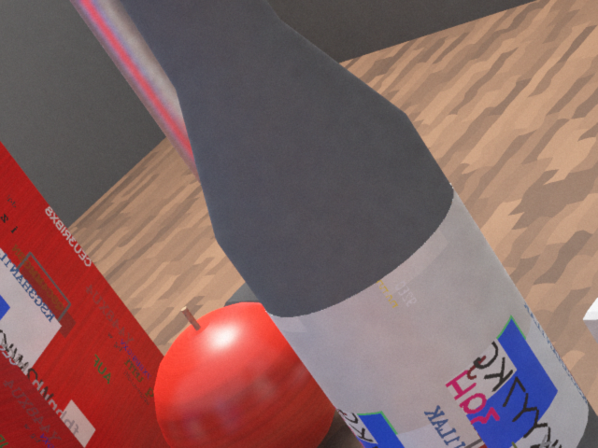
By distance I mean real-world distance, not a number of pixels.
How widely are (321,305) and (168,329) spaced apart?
0.411 m

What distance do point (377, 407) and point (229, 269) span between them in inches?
16.52

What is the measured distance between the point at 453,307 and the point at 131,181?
0.754m

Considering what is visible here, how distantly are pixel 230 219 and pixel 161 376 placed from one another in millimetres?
191

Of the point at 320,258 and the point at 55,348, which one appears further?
the point at 55,348

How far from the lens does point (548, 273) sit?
0.537 m

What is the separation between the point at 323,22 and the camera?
0.984 metres

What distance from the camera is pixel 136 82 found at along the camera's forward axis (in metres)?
0.617

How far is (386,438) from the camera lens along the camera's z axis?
1.152 ft

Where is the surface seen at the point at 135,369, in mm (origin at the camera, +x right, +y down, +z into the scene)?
(-70, 62, 564)

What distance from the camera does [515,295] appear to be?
0.355 m

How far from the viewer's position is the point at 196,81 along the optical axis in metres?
0.325

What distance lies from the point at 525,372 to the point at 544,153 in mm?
307

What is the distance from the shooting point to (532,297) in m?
0.528

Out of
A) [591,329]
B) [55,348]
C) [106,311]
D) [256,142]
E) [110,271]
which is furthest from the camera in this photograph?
[110,271]

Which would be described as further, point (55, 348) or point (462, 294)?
point (55, 348)

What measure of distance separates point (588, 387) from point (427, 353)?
0.137 m

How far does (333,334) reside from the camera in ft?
1.103

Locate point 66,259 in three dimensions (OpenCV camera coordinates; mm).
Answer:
(-97, 15, 553)

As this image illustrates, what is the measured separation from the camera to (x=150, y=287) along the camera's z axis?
0.813 metres

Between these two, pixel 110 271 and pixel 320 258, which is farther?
pixel 110 271

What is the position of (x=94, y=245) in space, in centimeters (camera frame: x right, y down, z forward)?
(-14.9, 1.6, 96.8)

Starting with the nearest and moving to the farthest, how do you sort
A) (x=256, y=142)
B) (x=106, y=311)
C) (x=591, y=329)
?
(x=256, y=142) < (x=591, y=329) < (x=106, y=311)
